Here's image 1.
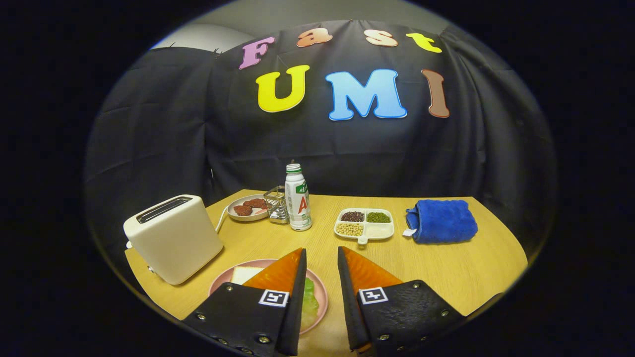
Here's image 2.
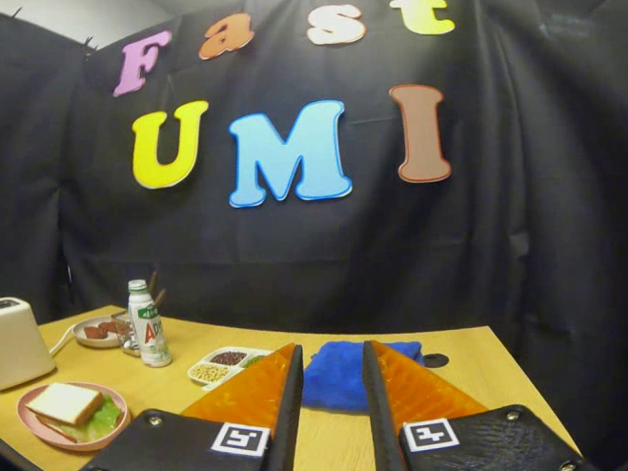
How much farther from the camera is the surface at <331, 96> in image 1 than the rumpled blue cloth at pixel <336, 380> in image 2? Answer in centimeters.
26.8
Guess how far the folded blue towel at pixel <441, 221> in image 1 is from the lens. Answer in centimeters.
30.9
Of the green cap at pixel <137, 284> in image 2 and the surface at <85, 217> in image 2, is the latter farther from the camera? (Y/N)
Y
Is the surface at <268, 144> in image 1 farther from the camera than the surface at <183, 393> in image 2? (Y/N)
Y
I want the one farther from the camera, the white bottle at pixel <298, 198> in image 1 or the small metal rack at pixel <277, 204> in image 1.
small metal rack
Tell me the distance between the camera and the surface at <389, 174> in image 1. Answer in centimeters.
68.7
